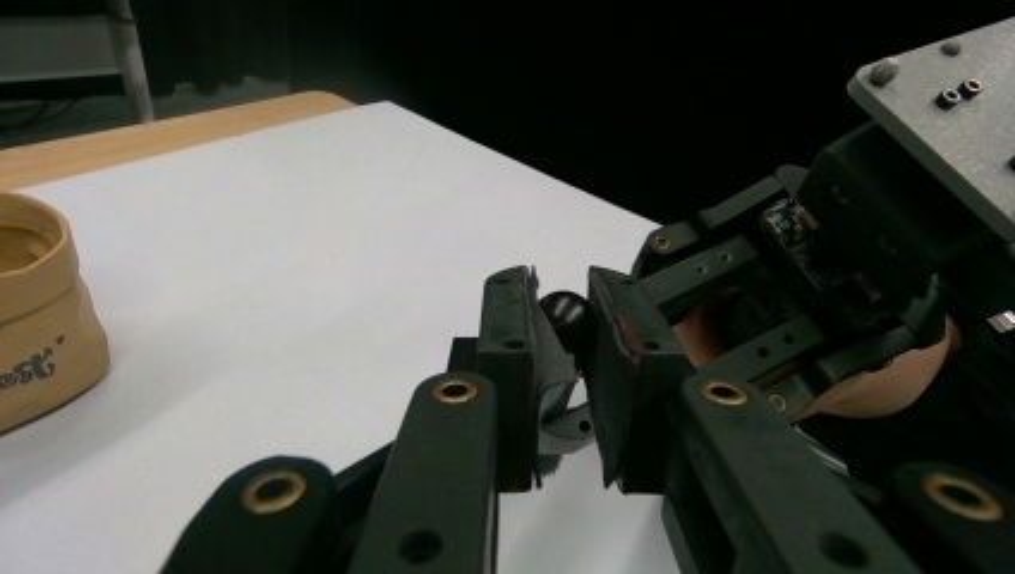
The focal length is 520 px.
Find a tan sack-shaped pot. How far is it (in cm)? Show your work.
Location: (53, 345)
Opposite edges: (55, 211), (55, 407)
Size in pixels = 407 - 211 = 196 px
Physical size ≈ 8.5 cm
Depth = focal length * physical size / size in pixels = 520 * 8.5 / 196 = 22.6 cm
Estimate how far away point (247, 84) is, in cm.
218.3
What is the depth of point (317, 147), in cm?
48.4
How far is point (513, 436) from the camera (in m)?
0.079
